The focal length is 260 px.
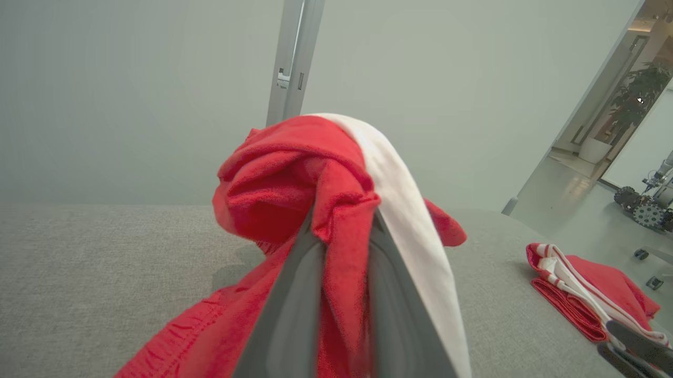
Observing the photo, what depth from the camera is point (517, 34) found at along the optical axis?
636 millimetres

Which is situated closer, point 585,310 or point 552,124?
point 585,310

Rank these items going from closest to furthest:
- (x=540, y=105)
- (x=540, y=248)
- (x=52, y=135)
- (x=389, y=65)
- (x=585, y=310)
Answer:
(x=585, y=310), (x=540, y=248), (x=52, y=135), (x=389, y=65), (x=540, y=105)

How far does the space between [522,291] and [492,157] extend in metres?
0.648

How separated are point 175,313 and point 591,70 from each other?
1.247 meters

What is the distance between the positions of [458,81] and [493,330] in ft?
1.936

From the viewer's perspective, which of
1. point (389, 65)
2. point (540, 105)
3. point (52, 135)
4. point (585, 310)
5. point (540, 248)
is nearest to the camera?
point (585, 310)

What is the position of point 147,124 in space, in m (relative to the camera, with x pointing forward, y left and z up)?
(0.438, 0.333, 0.103)

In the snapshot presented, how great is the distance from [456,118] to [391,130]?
0.203m

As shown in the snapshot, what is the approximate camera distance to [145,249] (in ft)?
0.688

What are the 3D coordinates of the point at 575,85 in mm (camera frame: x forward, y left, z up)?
(819, -792, 328)

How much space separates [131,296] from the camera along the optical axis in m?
0.173

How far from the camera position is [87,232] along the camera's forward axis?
207mm

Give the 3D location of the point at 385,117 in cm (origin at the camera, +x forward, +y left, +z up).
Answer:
(62.4, -11.7, 15.9)

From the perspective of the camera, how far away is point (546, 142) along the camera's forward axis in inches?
35.85

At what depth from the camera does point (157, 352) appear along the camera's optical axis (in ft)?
0.476

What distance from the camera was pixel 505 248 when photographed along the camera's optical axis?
1.273 ft

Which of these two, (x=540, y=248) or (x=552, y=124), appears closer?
(x=540, y=248)

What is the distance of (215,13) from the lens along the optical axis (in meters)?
0.399

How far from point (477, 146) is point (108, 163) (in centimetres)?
91.4

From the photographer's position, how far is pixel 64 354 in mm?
133

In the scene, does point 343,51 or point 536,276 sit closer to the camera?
point 536,276

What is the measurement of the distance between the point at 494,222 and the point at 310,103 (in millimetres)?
426
